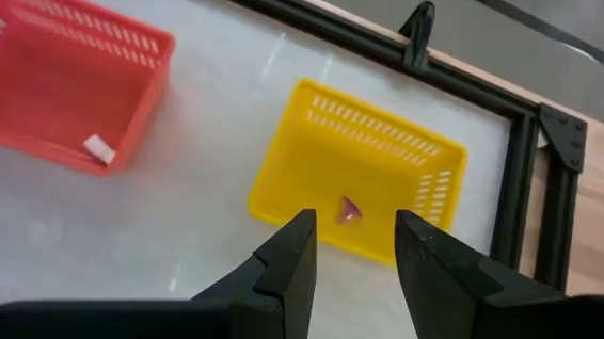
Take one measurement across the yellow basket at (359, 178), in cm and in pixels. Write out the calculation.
Real size ≈ 11.3 cm
Edge pixels: (335, 246), (389, 113)
Size in pixels = √((389 − 335)² + (246 − 113)²) = 144 px
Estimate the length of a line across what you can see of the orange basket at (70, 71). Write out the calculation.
Real size ≈ 11.4 cm
Edge pixels: (36, 156), (89, 2)
Size in pixels = √((89 − 36)² + (156 − 2)²) = 163 px
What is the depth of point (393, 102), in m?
0.352
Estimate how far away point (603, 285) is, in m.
0.364
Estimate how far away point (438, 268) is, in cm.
7.6
